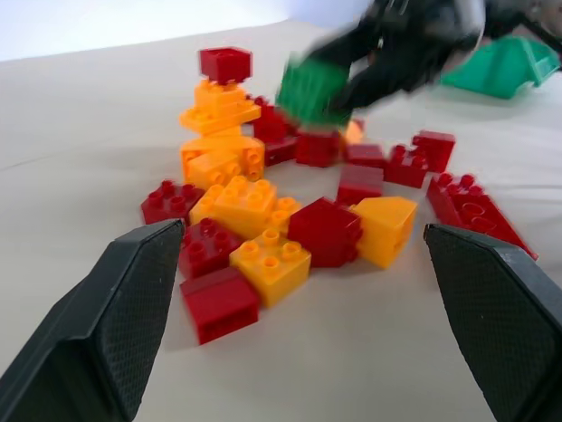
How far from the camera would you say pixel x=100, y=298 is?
0.061 metres
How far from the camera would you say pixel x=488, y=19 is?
0.224 metres
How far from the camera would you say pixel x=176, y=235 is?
0.096 metres
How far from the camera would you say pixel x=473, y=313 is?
0.078 metres
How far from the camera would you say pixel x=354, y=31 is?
0.236 metres
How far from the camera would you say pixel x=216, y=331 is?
0.167 metres
